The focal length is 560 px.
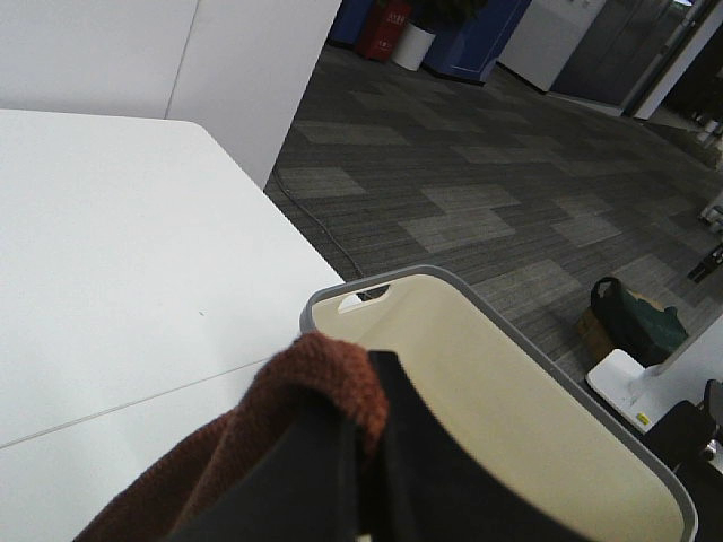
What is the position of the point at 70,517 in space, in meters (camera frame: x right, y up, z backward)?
(-0.247, -0.233, -0.482)

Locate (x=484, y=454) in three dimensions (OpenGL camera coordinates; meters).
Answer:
(0.146, -0.245, -0.659)

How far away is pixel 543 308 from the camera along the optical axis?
2951 mm

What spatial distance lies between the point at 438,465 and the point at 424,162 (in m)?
3.90

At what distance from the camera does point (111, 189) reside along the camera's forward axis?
2.857 feet

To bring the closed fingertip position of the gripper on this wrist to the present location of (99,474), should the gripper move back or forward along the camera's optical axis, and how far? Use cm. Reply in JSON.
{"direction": "forward", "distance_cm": 40.0}

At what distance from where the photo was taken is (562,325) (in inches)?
113.98

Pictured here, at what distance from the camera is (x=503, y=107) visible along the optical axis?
20.649ft

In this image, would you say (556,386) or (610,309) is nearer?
(556,386)

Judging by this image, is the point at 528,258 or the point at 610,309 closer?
the point at 610,309

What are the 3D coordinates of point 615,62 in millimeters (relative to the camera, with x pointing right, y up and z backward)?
(3489, 2505, -7681)

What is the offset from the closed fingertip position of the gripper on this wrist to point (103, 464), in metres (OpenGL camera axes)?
(-0.241, -0.174, -0.409)

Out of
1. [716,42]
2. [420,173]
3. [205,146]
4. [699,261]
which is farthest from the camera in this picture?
[716,42]

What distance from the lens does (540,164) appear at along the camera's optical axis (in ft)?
16.75

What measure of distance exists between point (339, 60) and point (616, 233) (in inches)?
109.34

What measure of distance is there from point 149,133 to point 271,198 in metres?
1.59

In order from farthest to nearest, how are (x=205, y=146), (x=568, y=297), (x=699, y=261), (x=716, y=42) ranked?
(x=716, y=42), (x=699, y=261), (x=568, y=297), (x=205, y=146)

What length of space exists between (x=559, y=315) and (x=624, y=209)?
8.441 ft

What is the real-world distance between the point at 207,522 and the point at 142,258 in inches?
30.26

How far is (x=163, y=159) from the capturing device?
39.39 inches

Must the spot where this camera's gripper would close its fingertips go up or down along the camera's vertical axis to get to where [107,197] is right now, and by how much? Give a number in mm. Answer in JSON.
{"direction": "up", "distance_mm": 106}

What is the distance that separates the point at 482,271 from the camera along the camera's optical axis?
2.98m

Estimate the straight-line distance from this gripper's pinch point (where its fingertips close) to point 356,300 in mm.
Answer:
514

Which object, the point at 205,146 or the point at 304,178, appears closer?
the point at 205,146

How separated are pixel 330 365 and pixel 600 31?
810.7cm

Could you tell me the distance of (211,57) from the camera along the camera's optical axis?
1.17 metres

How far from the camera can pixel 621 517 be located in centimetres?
56.8
